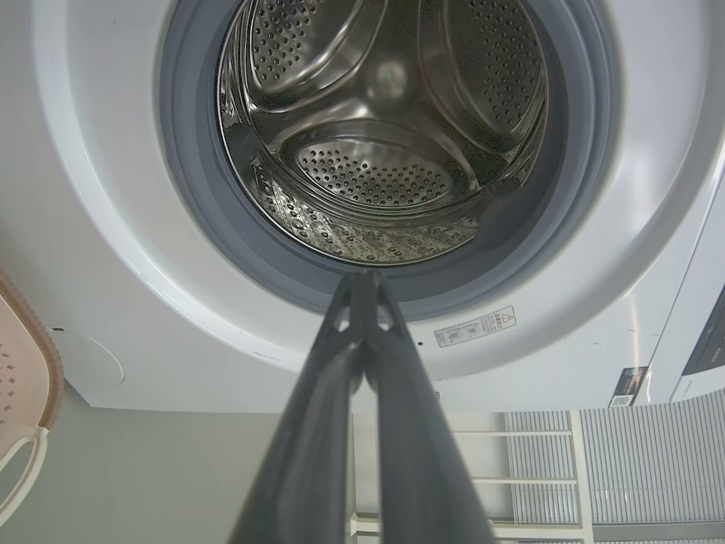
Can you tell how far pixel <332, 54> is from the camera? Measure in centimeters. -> The distance from the camera to pixel <332, 54> is 58.7 centimeters.
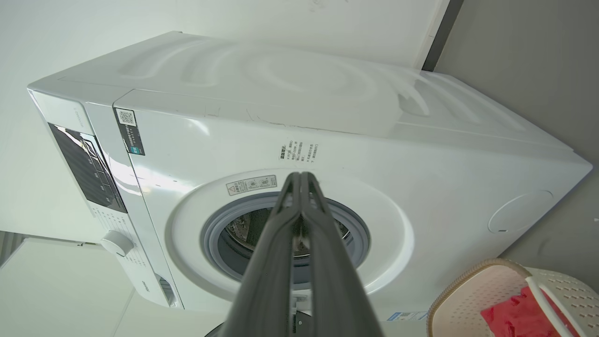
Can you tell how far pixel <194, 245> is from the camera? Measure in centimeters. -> The distance from the camera to pixel <194, 245> is 47.0 centimeters.
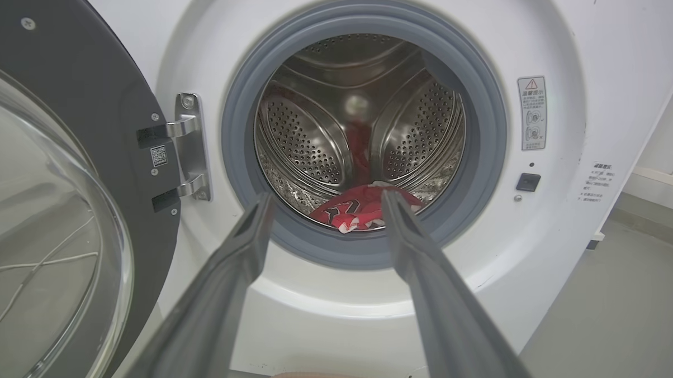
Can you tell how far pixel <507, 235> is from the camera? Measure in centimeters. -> The distance from the camera to pixel <507, 235> is 37.0 centimeters.
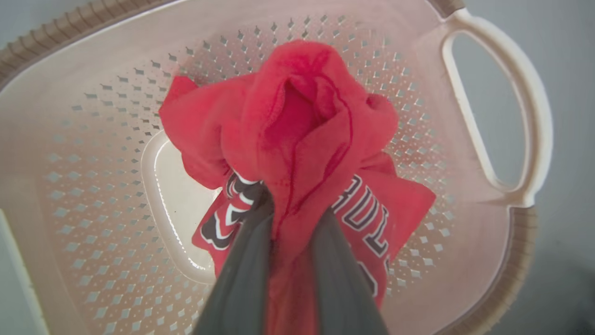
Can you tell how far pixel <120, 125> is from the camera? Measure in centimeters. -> The distance from the camera to pixel <120, 125> is 18.9 centimeters.
